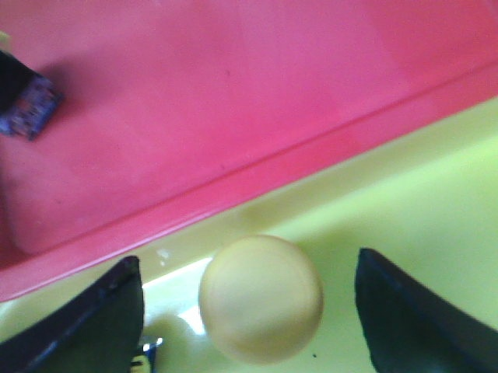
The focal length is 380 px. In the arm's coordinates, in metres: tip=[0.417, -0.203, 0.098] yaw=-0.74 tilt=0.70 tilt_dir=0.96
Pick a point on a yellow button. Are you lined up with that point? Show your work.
Yellow button: pixel (261, 298)
Spot straight below the gripper: (256, 282)
Error right in the picture ~ 0.001 m
Error up in the picture ~ -0.004 m
Picture right, in the arm's axes = (cos(yaw), sin(yaw)) = (cos(-0.74), sin(-0.74)) = (0.738, -0.674)
Picture up, in the arm's axes = (-sin(yaw), cos(yaw)) = (0.674, 0.738)
Move = error right * picture right + error up * picture up = 0.001 * (0.738, -0.674) + (-0.004) * (0.674, 0.738) = (-0.002, -0.004) m
Goal = tip + move = (0.417, -0.203) + (-0.002, -0.004) = (0.415, -0.207) m
Distance to move = sqrt((-0.002)**2 + (-0.004)**2) = 0.004 m
Lined up (within 0.02 m)? 0.004 < 0.02, so yes
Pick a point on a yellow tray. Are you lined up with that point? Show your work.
Yellow tray: pixel (420, 202)
Spot straight below the gripper: (256, 282)
Error right in the picture ~ 0.075 m
Error up in the picture ~ 0.043 m
Picture right, in the arm's axes = (cos(yaw), sin(yaw)) = (cos(-0.74), sin(-0.74)) = (0.738, -0.674)
Picture up, in the arm's axes = (-sin(yaw), cos(yaw)) = (0.674, 0.738)
Move = error right * picture right + error up * picture up = 0.075 * (0.738, -0.674) + 0.043 * (0.674, 0.738) = (0.084, -0.019) m
Goal = tip + move = (0.417, -0.203) + (0.084, -0.019) = (0.501, -0.222) m
Distance to move = sqrt(0.084**2 + (-0.019)**2) = 0.086 m
Lined up (within 0.02 m)? 0.086 >= 0.02, so no
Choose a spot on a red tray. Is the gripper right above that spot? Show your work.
Red tray: pixel (195, 102)
Spot straight below the gripper: (256, 282)
Error right in the picture ~ -0.040 m
Error up in the picture ~ 0.104 m
Picture right, in the arm's axes = (cos(yaw), sin(yaw)) = (cos(-0.74), sin(-0.74)) = (0.738, -0.674)
Picture up, in the arm's axes = (-sin(yaw), cos(yaw)) = (0.674, 0.738)
Move = error right * picture right + error up * picture up = -0.040 * (0.738, -0.674) + 0.104 * (0.674, 0.738) = (0.041, 0.104) m
Goal = tip + move = (0.417, -0.203) + (0.041, 0.104) = (0.458, -0.099) m
Distance to move = sqrt(0.041**2 + 0.104**2) = 0.112 m
Lined up (within 0.02 m)? 0.112 >= 0.02, so no
